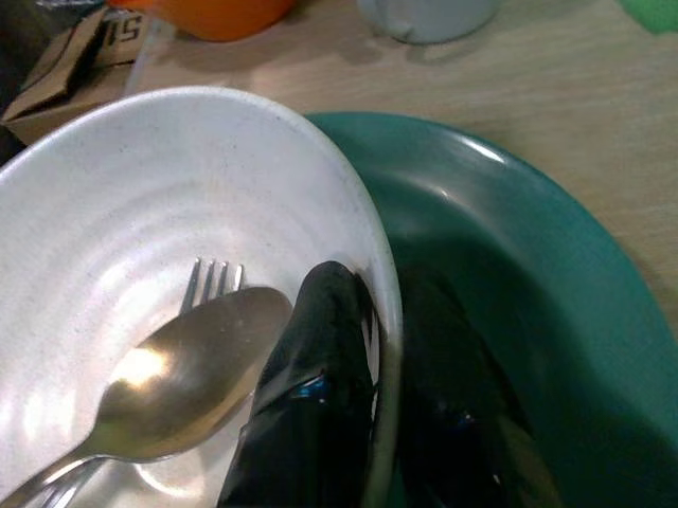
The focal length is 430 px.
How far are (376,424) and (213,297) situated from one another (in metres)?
0.09

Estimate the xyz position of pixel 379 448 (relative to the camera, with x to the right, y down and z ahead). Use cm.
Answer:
(0.6, 2.9, 6.3)

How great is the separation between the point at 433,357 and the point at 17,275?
0.463ft

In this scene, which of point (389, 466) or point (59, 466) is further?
point (59, 466)

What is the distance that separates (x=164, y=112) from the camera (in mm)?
126

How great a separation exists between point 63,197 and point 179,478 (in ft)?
0.31

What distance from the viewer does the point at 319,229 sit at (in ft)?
0.37

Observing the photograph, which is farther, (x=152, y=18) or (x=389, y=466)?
(x=152, y=18)

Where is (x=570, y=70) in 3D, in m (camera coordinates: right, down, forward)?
(0.110, -0.085, 0.200)

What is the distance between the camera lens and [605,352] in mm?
107

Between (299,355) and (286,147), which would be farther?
(286,147)

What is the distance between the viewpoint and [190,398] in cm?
11.5

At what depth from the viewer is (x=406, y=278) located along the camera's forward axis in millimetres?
79

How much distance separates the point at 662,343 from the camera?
0.10m

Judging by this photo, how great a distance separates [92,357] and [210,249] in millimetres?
54

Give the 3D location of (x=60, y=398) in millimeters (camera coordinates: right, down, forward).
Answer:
(-90, 48, 139)

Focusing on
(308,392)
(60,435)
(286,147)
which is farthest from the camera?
(60,435)

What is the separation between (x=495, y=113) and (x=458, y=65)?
47 millimetres

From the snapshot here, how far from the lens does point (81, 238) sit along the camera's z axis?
14.6 cm

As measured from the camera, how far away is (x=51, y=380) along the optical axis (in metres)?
0.14

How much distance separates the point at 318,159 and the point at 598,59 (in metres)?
0.18

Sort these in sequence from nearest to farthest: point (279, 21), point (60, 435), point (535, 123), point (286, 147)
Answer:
point (286, 147), point (60, 435), point (535, 123), point (279, 21)

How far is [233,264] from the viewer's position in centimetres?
14.6
